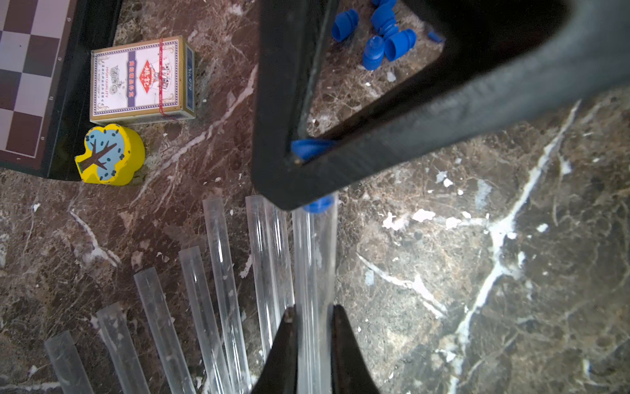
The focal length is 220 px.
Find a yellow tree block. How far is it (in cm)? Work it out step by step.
Position in the image: (112, 158)
Edge pixels: (107, 184), (113, 124)
Apparent span = √((113 − 107)² + (184 − 124)²) = 60 px
Real span ≈ 4.9 cm
Depth = focal length × real span / apparent span = 220 × 4.9 / 60 = 18.0 cm
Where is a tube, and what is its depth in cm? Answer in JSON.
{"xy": [147, 282], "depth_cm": 19.0}
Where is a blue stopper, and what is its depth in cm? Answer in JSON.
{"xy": [401, 41], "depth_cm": 16.0}
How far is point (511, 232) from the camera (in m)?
0.155
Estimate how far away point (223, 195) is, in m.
0.188
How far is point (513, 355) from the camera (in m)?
0.151
